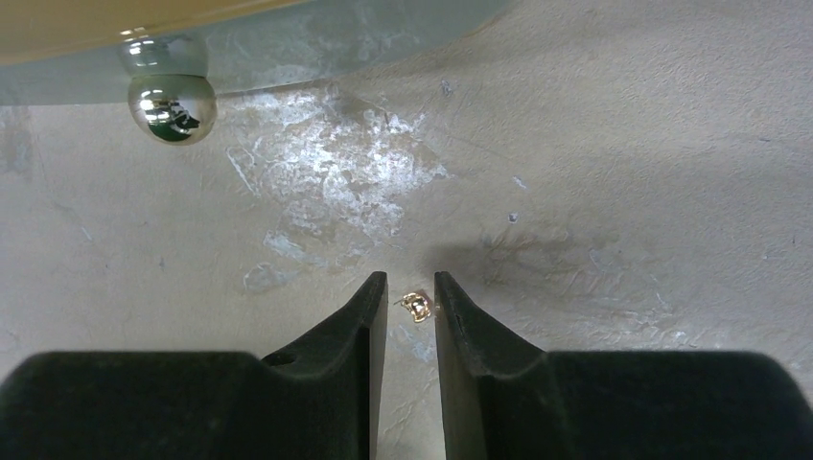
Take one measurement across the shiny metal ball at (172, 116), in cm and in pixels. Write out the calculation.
Real size: about 1.9 cm
Opposite edges: (172, 75), (172, 144)
Size in pixels = 144 - 75 = 69 px
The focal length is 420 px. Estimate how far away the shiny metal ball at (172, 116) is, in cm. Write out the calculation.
Distance = focal length * real size / size in pixels = 420 * 1.9 / 69 = 11.6 cm
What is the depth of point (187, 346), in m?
0.228
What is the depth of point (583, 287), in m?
0.155
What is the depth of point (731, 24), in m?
0.123
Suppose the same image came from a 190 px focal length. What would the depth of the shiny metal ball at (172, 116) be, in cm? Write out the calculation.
Distance = focal length * real size / size in pixels = 190 * 1.9 / 69 = 5.2 cm
